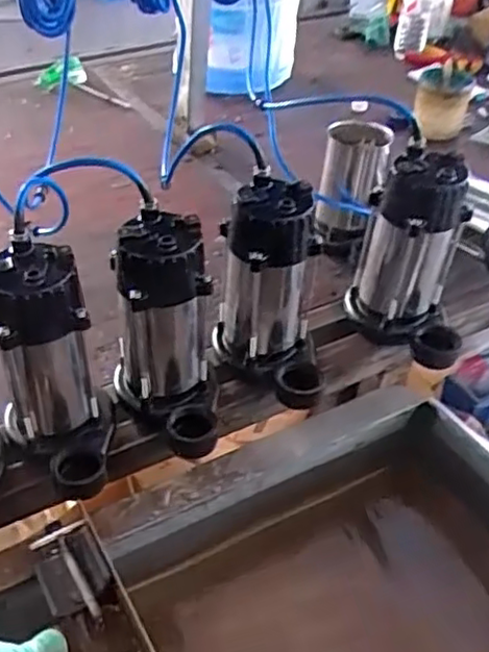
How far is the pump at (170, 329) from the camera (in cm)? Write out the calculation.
Endpoints: (170, 211), (177, 456)
Actual size ≈ 26.2 cm
Apparent size = sqrt((177 - 170)^2 + (456 - 211)^2) = 245 px
Focal length ≈ 690 px
Depth = focal length * actual size / apparent size = 690 * 26.2 / 245 = 73.8 cm
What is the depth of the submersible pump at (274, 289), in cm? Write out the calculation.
Endpoints: (283, 179), (283, 405)
Actual size ≈ 26.3 cm
Apparent size = 405 - 179 = 226 px
Depth = focal length * actual size / apparent size = 690 * 26.3 / 226 = 80.3 cm
